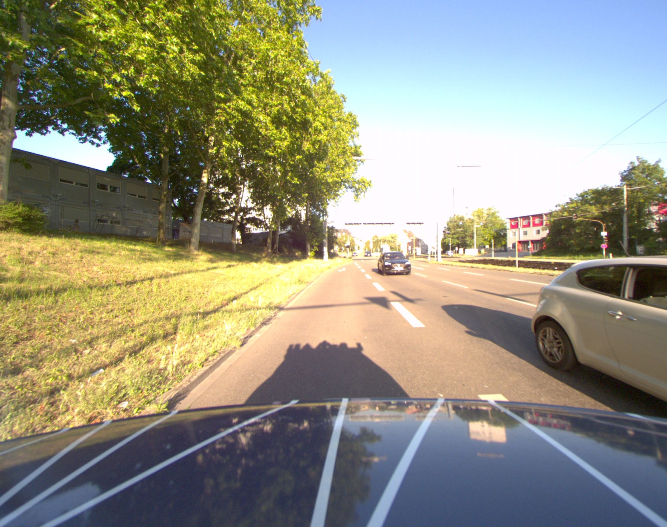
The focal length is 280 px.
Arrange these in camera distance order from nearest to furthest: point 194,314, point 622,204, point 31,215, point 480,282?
point 194,314, point 31,215, point 480,282, point 622,204

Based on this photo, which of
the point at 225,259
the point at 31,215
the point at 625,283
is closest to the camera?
the point at 625,283

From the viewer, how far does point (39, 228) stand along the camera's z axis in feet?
35.7

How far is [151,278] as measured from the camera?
10.5m

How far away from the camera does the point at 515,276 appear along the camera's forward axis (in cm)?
1751

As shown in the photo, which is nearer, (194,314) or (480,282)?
(194,314)

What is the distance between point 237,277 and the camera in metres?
14.7

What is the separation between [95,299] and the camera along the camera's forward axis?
22.4 feet

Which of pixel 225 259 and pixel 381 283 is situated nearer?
pixel 381 283

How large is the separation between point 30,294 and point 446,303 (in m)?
10.3

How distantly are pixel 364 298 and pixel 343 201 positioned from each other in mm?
18442

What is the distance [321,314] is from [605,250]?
185ft

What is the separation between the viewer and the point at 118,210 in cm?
2652

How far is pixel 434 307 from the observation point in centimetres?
853

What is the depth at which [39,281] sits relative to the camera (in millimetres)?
7368

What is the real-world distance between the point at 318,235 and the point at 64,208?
2340 cm

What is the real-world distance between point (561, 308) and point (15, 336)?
25.8ft

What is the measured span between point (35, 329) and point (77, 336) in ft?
1.95

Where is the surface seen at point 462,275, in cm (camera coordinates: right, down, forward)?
(866, 81, 1850)

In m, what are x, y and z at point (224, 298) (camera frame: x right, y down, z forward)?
(-3.69, 1.21, 9.91)

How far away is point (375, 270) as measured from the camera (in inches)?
1013

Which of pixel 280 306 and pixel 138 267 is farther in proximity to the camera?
pixel 138 267

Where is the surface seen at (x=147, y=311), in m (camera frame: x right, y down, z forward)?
(-4.52, 1.16, 7.18)
